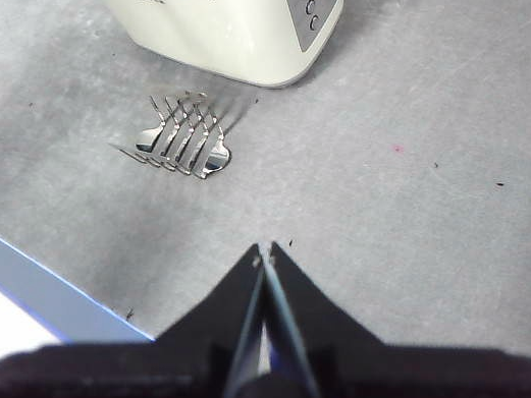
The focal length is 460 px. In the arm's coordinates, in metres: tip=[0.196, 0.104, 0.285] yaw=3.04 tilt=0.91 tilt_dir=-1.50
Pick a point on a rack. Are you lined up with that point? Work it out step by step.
Rack: at (179, 136)
Going straight down, the gripper lands at: (338, 379)
Gap right in the image ≈ -0.152 m
Gap up in the image ≈ 0.241 m
Image right, in the arm's axes = (cos(yaw), sin(yaw)) = (cos(3.04), sin(3.04)) = (-0.995, 0.101)
Image up, in the arm's axes = (-sin(yaw), cos(yaw)) = (-0.101, -0.995)
Move = gap right × image right + gap up × image up = -0.152 × (-0.995, 0.101) + 0.241 × (-0.101, -0.995) = (0.127, -0.255) m
Goal = tip + move = (0.196, 0.104) + (0.127, -0.255) = (0.323, -0.151) m
Distance to move = √(0.127² + (-0.255)²) = 0.285 m
Lined up (within 0.02 m)? 0.285 ≥ 0.02, so no
